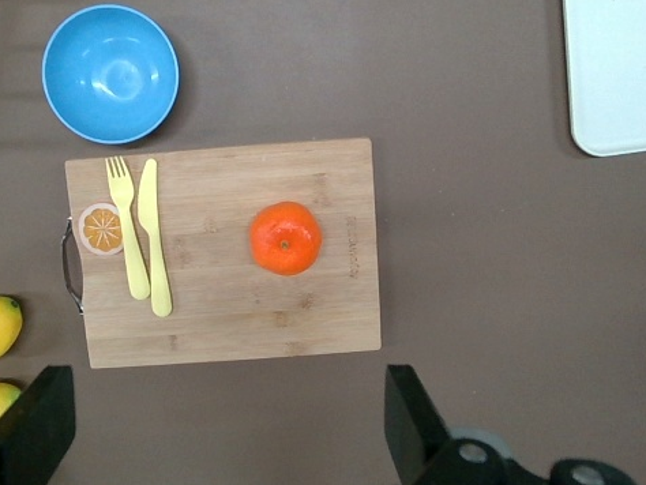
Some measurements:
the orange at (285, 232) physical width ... 7.1 cm
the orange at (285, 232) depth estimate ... 51.2 cm
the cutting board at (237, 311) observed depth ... 58.3 cm
